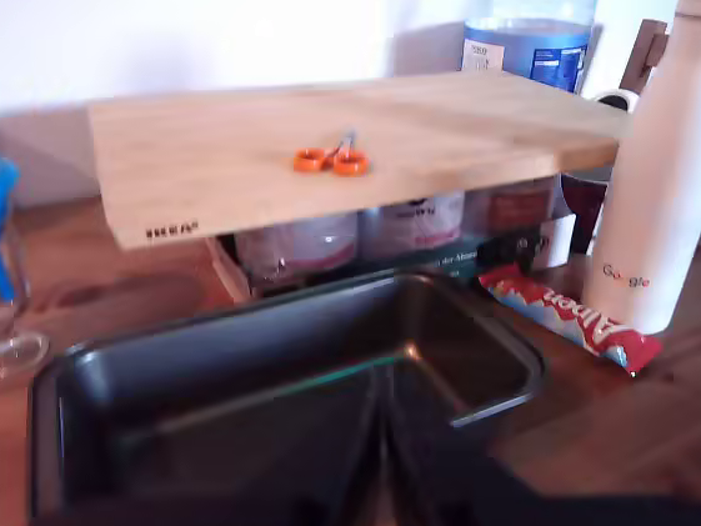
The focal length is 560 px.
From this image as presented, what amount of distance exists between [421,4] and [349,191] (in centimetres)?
49.0

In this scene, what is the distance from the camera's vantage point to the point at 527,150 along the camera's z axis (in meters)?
0.446

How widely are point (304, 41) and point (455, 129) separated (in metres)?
0.309

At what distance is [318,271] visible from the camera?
440 millimetres

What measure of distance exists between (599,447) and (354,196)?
22.9 cm

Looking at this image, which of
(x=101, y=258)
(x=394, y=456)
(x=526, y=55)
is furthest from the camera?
(x=526, y=55)

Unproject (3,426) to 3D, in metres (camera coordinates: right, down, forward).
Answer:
(-0.228, 0.108, 0.380)

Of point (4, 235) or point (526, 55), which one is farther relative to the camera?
point (526, 55)

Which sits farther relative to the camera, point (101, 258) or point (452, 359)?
point (101, 258)

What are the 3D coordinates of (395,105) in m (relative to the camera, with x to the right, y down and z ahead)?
(0.045, -0.158, 0.568)

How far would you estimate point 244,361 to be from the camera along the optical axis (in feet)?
1.261

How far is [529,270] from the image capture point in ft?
1.767

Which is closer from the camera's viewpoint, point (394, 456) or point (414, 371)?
point (394, 456)

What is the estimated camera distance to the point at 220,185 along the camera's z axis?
38.7 centimetres

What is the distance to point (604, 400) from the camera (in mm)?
402

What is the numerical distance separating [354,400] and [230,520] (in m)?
0.059

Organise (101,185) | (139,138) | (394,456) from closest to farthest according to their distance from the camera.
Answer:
(394,456) → (101,185) → (139,138)

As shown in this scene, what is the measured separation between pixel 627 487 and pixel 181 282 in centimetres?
40.0

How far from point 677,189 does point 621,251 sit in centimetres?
6.0

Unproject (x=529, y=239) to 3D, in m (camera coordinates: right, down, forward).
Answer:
(0.164, -0.022, 0.515)

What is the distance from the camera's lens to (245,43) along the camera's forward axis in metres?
0.686

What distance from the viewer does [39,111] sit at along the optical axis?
25.06 inches

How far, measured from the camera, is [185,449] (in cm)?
36.5
